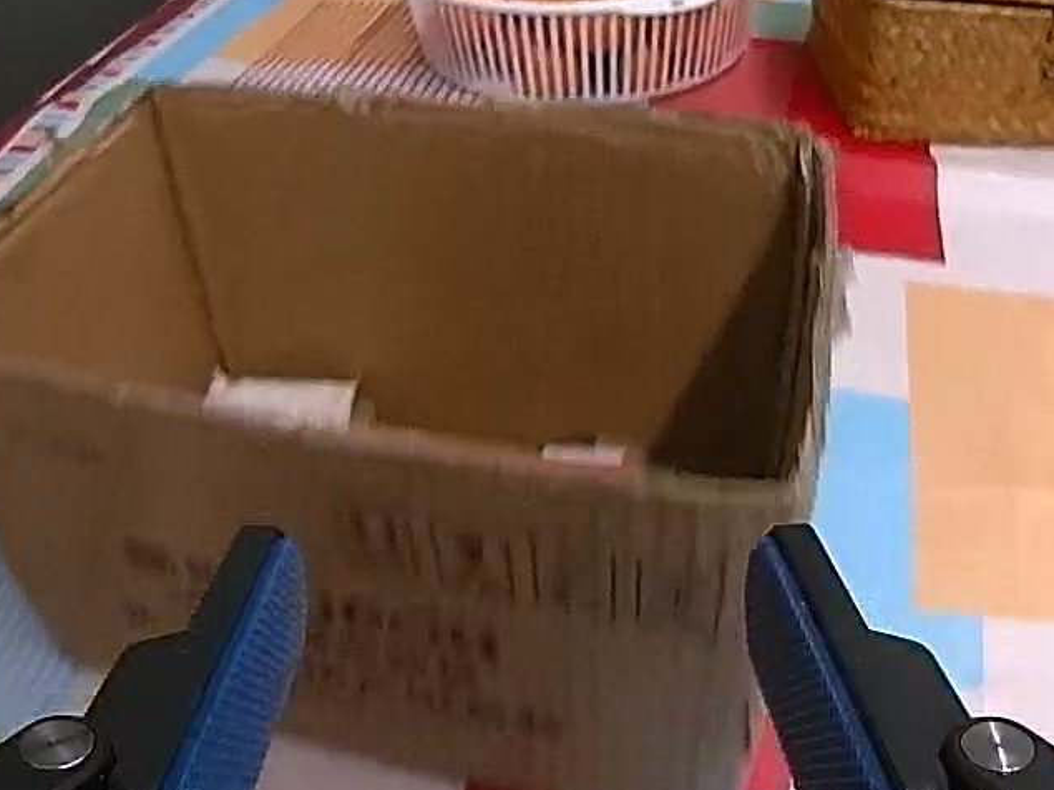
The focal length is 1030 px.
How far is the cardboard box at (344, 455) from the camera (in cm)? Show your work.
Physical size ≈ 19.5 cm
Endpoints: (300, 730), (402, 99)
Size in pixels = sqrt((402 - 300)^2 + (730 - 99)^2) = 639 px
Distance = focal length * physical size / size in pixels = 1030 * 19.5 / 639 = 31.4 cm
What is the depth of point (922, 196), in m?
0.516
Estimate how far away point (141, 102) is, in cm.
33.6
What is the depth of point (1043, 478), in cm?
35.4
